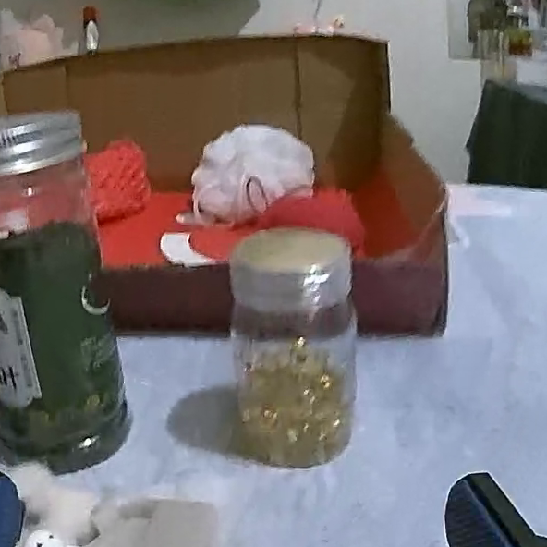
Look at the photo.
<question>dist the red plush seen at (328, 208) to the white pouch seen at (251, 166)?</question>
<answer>84 mm</answer>
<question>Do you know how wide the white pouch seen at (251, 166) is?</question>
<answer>92 mm</answer>
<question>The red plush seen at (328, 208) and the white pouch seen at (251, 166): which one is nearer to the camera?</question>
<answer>The red plush</answer>
